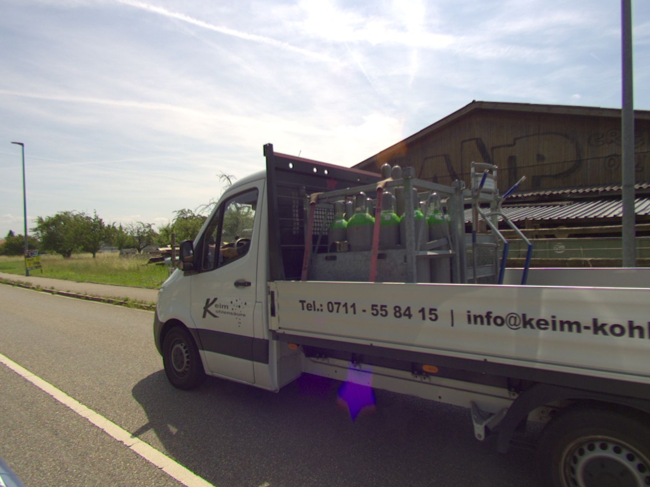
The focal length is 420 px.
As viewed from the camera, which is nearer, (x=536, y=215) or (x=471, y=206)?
(x=536, y=215)

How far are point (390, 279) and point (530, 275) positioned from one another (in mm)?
841

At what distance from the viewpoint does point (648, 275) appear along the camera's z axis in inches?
107

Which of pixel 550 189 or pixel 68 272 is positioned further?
pixel 68 272

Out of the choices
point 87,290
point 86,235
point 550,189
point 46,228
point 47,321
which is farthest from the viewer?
point 46,228

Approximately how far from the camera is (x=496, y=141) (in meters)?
3.04

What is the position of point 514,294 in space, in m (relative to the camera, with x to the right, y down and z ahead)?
(0.99, 0.26, 2.22)

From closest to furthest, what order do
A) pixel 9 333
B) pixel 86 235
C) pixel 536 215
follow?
pixel 536 215
pixel 9 333
pixel 86 235

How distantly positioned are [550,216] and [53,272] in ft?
105

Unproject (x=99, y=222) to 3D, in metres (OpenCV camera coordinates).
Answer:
(-28.58, -2.64, 53.49)

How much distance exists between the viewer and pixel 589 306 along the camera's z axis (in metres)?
1.99

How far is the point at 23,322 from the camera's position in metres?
9.51

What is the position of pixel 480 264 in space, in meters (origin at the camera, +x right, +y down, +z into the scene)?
(0.97, 0.13, 2.65)

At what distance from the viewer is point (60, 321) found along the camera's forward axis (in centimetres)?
948

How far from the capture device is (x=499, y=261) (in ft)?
8.45

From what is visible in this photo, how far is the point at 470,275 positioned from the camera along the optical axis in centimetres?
268

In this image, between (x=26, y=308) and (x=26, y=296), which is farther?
(x=26, y=296)

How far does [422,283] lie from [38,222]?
75096 mm

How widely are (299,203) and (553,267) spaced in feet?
6.24

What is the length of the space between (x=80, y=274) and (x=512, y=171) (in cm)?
2607

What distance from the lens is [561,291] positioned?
2247 mm

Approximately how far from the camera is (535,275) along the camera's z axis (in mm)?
2453

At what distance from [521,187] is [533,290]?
2.87ft
